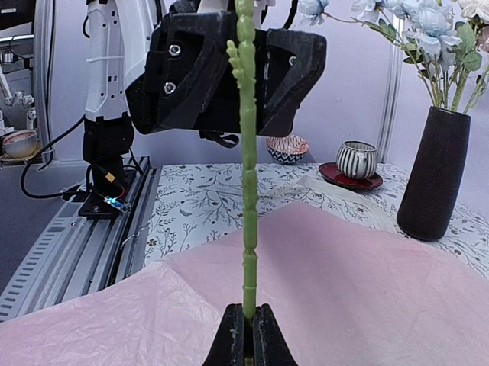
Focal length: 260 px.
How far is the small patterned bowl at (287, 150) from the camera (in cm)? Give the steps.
Actual size: about 10.8 cm
Edges: (267, 149), (309, 149)
Apparent size = 309 - 267 = 42 px
Depth = focal length * actual size / apparent size = 260 * 10.8 / 42 = 66.9 cm
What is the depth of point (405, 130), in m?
0.697
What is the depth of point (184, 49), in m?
0.121
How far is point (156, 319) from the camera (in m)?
0.214
